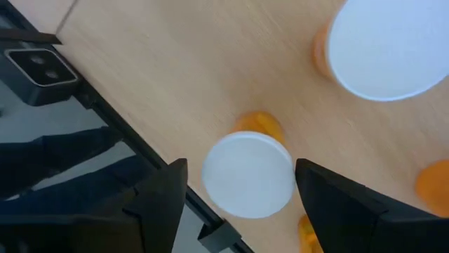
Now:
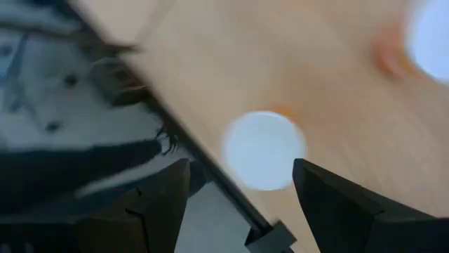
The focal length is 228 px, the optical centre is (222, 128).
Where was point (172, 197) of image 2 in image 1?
on the gripper
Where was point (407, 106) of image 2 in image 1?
[343, 106]
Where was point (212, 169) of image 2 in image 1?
[161, 167]
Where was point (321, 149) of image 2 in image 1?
hidden
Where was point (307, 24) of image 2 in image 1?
[244, 17]
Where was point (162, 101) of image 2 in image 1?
[100, 96]
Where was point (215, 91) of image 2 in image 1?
[152, 89]
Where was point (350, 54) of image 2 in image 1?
[288, 52]
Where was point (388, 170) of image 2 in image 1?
hidden
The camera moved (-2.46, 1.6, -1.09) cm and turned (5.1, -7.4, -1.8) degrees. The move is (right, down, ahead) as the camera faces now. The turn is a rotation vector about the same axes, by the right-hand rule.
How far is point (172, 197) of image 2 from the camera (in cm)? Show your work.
Same point in image 1: it moves with the camera, so can't triangulate
Depth ≈ 7.8 cm
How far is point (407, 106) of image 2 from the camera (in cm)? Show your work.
Same point in image 1: (343, 106)
Lens distortion: small
Without the rotation = (343, 106) rotated by (-5.1, 7.4, 1.8) degrees = (384, 130)
Shift in y = 130 - 106 = 24 px
Pixels from centre = 130 - 128 = 2 px
Depth = (focal length · move down - pixels from centre · move ahead) / shift = (228 · 1.6 - 2 · (-1.09)) / 24 = (364.8 - (-2.18)) / 24 = 366.98 / 24 = 15.3 cm
